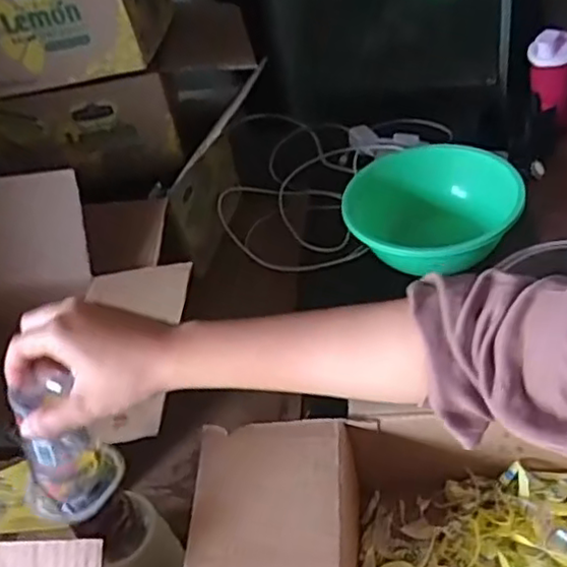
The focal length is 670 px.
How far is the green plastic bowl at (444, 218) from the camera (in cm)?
89.7
